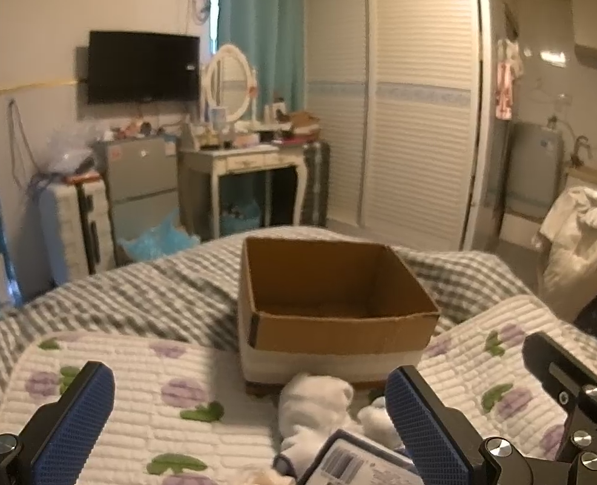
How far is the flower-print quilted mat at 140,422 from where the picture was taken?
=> 0.30 m.
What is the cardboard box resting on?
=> A bed
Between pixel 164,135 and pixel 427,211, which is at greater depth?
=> Pixel 427,211.
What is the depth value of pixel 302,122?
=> 2.48 m.
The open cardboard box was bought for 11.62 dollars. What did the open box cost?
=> 11.62 dollars
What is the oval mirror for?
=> It is used for looking at your reflection, such as when grooming or putting on makeup.
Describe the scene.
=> An open, empty-looking cardboard box sits on a bed with checked bedding and a flower-print quilted mat, with white fabric items and a barcoded package in front of it. Behind the bed are a wall-mounted screen, a small fridge, a white dressing table with an oval mirror, and white louvred closet doors. Blue gripper fingers show at the bottom edge.
